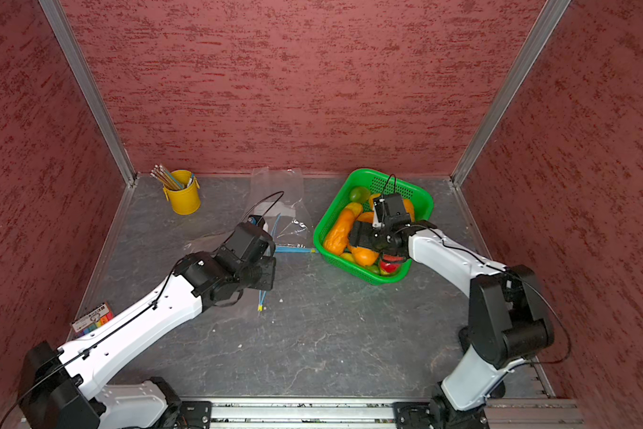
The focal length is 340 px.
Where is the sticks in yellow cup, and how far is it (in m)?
(158, 171), 0.998 m
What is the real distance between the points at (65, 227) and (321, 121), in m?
0.78
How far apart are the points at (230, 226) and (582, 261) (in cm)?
89.6
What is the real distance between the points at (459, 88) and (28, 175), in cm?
114.1
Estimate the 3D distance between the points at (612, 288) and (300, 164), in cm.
86.1
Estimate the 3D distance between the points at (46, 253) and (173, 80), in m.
0.56
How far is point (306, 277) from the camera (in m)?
0.98
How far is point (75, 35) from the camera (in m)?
0.88
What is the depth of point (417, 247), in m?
0.66
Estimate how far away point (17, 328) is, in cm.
73.0
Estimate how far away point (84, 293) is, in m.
1.00
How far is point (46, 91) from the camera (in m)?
0.83
